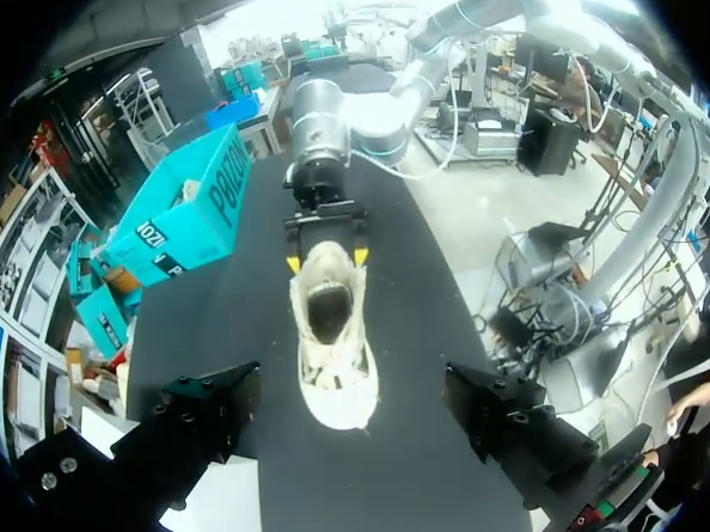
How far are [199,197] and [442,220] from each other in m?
1.343

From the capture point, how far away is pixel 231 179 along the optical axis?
0.528 metres

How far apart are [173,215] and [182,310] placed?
0.190 m

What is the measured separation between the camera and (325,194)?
36.1 cm

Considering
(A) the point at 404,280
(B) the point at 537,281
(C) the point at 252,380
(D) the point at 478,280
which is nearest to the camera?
(C) the point at 252,380

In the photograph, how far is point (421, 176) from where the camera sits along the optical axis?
67.67 inches

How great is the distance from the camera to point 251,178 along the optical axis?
2.142 ft

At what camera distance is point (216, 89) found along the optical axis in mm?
1263

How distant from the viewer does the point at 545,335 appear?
2.702 feet

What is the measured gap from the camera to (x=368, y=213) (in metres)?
0.490

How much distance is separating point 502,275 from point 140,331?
1.346 meters

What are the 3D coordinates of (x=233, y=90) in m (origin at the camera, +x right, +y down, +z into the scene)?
(-0.936, -1.395, 1.455)

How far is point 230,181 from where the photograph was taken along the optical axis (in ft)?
1.712

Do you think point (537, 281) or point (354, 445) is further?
point (537, 281)

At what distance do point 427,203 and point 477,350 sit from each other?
53.80 inches

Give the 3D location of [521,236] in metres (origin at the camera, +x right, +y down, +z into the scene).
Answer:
(0.722, -0.139, 0.919)

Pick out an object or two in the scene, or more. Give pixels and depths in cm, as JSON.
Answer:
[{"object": "shoebox", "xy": [189, 212], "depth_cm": 37.0}, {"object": "sneaker", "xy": [335, 331], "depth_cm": 28.5}]

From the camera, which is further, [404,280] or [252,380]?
[404,280]
